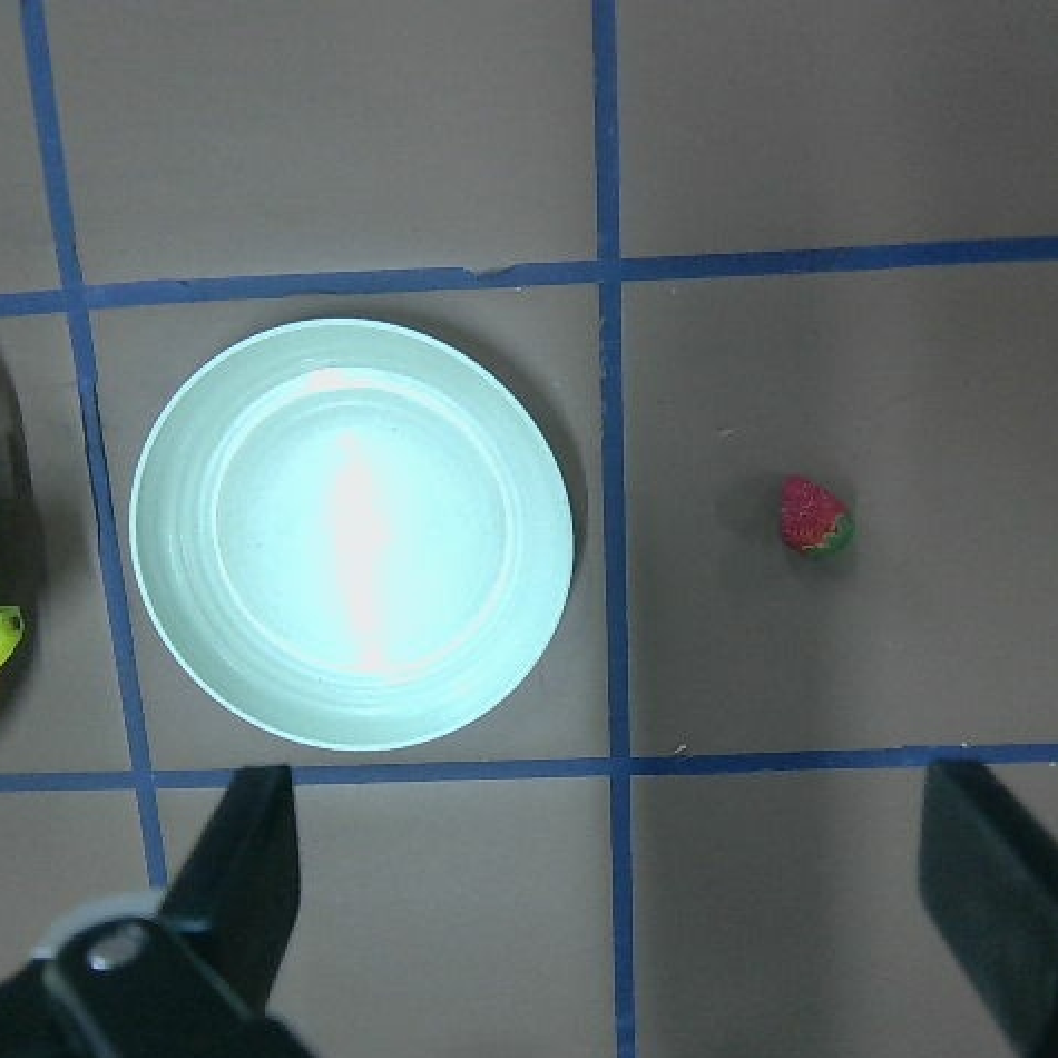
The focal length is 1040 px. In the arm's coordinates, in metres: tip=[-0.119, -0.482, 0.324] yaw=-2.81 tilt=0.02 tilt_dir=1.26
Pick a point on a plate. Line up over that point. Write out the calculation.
Plate: at (353, 529)
Spot straight below the gripper: (583, 457)
Gap right in the picture ≈ -0.107 m
Gap up in the picture ≈ -0.030 m
Picture right, in the arm's axes = (cos(yaw), sin(yaw)) = (cos(-2.81), sin(-2.81)) = (-0.946, -0.326)
Picture up, in the arm's axes = (-sin(yaw), cos(yaw)) = (0.326, -0.946)
Move = gap right × picture right + gap up × picture up = -0.107 × (-0.946, -0.326) + (-0.030) × (0.326, -0.946) = (0.091, 0.063) m
New position = tip + move = (-0.119, -0.482) + (0.091, 0.063) = (-0.028, -0.419) m
Length of the move = √(0.091² + 0.063²) = 0.111 m
Already lined up (within 0.02 m)? 0.111 ≥ 0.02, so no
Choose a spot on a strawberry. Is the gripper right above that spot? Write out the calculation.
Strawberry: at (818, 524)
Spot straight below the gripper: (583, 457)
Gap right in the picture ≈ 0.101 m
Gap up in the picture ≈ -0.026 m
Picture right, in the arm's axes = (cos(yaw), sin(yaw)) = (cos(-2.81), sin(-2.81)) = (-0.946, -0.326)
Picture up, in the arm's axes = (-sin(yaw), cos(yaw)) = (0.326, -0.946)
Move = gap right × picture right + gap up × picture up = 0.101 × (-0.946, -0.326) + (-0.026) × (0.326, -0.946) = (-0.104, -0.008) m
New position = tip + move = (-0.119, -0.482) + (-0.104, -0.008) = (-0.223, -0.490) m
Length of the move = √((-0.104)² + (-0.008)²) = 0.104 m
Lined up (within 0.02 m)? 0.104 ≥ 0.02, so no
